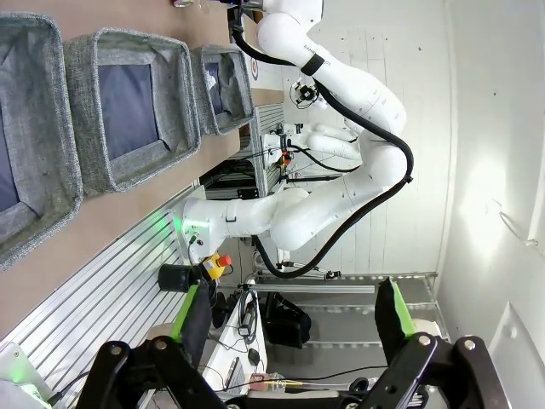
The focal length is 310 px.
> Determine the distance from the spot at pixel (441, 231) to the spot at pixel (380, 96). Use cm. Just the number.
370.3
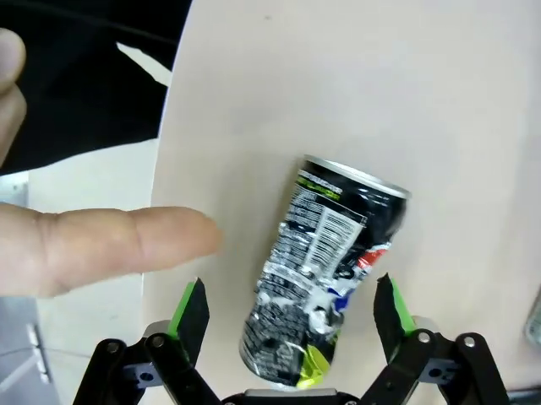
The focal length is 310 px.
> Determine the distance from the spot at pixel (459, 287) to the spot at pixel (72, 321). Use cm. Just the number.
169.1
